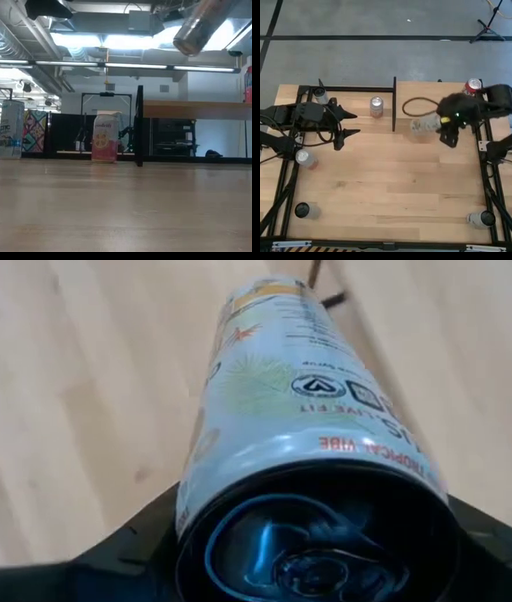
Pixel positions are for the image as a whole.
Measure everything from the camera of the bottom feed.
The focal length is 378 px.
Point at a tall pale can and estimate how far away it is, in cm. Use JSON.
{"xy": [305, 450], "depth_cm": 6.6}
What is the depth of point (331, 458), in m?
0.07
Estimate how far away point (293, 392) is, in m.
0.08
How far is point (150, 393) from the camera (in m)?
0.43
